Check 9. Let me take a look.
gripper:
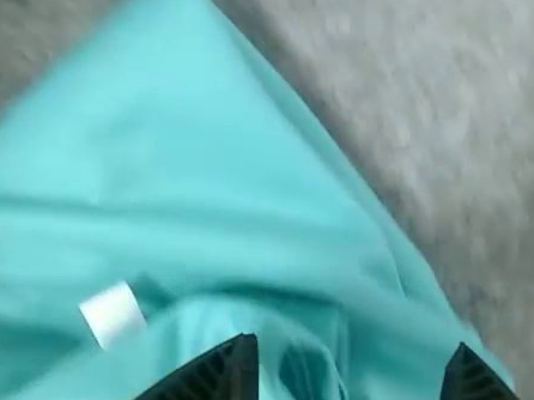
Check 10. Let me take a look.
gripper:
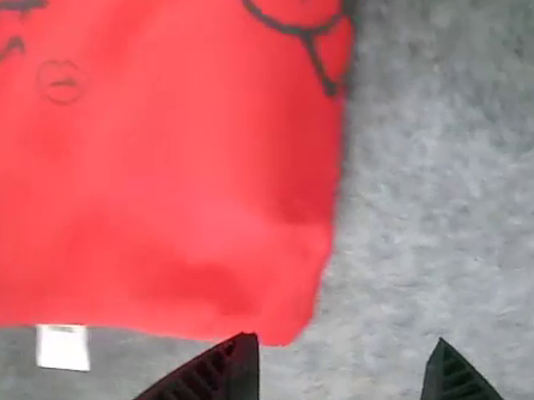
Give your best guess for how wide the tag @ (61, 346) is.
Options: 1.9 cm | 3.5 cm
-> 1.9 cm
